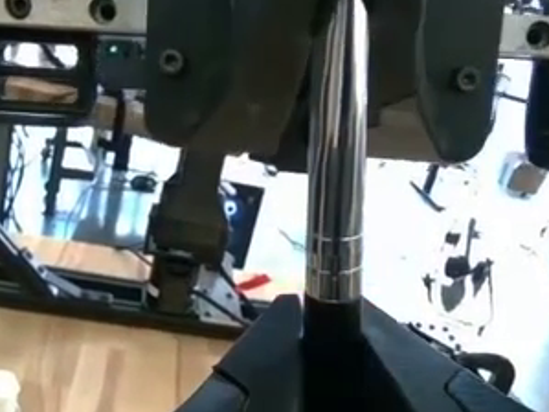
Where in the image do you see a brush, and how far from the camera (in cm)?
[333, 137], 8.4 cm

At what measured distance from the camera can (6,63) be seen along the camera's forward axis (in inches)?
6.04

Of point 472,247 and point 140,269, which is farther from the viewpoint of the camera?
point 472,247

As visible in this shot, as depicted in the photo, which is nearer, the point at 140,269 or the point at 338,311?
the point at 338,311

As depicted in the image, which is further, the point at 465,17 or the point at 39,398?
the point at 39,398

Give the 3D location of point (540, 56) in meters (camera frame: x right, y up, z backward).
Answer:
(0.062, 0.035, -0.139)

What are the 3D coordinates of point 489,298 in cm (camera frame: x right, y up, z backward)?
(104.7, -45.2, -289.1)

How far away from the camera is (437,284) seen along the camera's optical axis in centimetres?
252.8

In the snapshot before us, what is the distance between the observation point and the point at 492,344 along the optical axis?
2.765 metres

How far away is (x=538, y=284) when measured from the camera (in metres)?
3.693

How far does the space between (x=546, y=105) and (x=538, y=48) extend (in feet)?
0.055

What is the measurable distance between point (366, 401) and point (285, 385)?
0.062 feet

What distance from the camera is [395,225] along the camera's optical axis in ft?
12.481

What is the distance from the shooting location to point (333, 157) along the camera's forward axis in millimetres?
84

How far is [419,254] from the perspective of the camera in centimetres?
339.1

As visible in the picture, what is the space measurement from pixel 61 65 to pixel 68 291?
0.542 metres

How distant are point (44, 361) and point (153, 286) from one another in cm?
14.6

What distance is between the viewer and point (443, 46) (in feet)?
0.411
